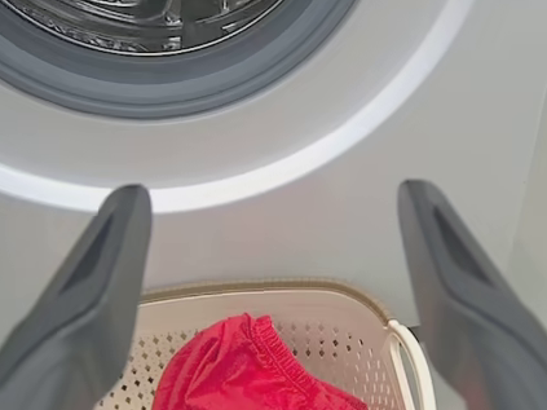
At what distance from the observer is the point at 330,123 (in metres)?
0.470

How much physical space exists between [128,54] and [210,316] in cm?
22.0

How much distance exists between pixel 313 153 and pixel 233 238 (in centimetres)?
9.4

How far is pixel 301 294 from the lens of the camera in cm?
51.8

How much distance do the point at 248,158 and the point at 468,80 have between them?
6.69 inches

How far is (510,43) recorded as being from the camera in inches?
17.19

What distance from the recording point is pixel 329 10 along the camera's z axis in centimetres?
41.6

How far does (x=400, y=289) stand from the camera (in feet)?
1.885

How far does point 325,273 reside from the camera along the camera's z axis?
0.545 meters

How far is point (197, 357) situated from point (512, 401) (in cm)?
40.7

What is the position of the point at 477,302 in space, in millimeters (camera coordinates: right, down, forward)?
(24, 11, 75)

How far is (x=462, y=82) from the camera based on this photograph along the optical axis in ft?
1.471

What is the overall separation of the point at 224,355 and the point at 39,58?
0.239 meters

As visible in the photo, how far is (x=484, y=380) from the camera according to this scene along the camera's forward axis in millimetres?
69

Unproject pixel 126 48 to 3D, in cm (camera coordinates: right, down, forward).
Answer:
(-10.6, -11.2, 44.9)

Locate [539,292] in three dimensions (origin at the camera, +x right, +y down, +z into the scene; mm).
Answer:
(282, 93, 684)

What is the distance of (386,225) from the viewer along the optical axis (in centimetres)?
52.2
